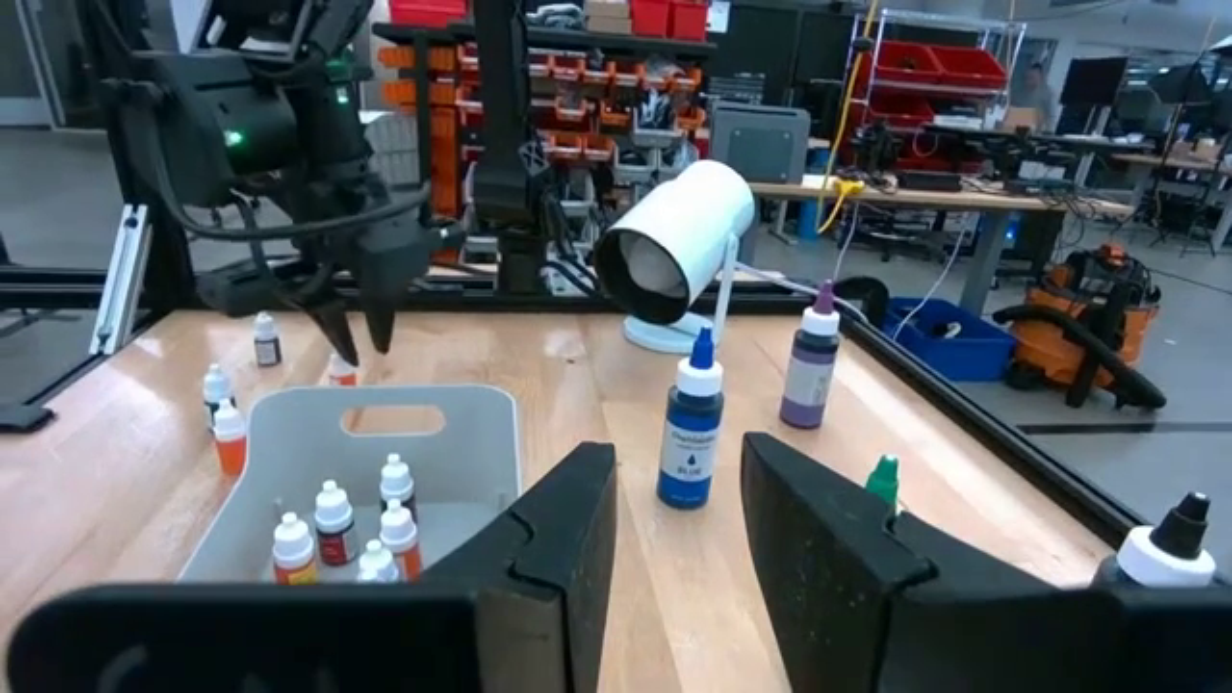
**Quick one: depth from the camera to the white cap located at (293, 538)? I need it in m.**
~0.289m

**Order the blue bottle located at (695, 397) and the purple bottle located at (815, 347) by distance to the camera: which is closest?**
the blue bottle

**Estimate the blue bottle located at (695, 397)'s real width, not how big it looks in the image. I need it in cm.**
~3.0cm

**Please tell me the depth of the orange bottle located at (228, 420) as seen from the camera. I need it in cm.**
~37.4cm

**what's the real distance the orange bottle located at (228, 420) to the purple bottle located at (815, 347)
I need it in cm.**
~39.0cm

